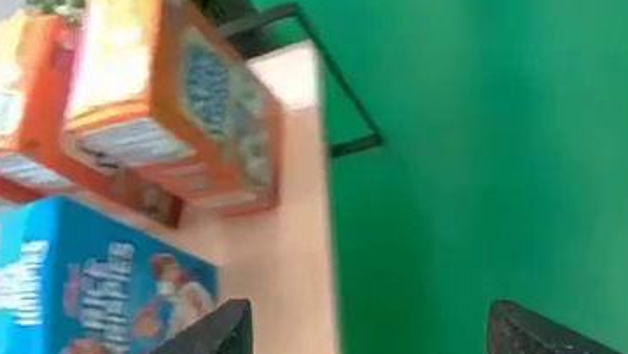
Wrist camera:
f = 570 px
lens-to-point at x=42, y=337 distance: 8.1 inches.
distance from camera to the point at x=560, y=191: 16.3 inches.
the point at x=217, y=181 distance to camera: 11.3 inches.
more distant of the point at x=452, y=333 / the point at x=522, y=335: The point at x=452, y=333.
range to the point at x=81, y=121: 9.5 inches.
direct distance the point at x=107, y=79–the point at x=452, y=333: 11.5 inches.
depth to the point at x=107, y=79: 9.4 inches.
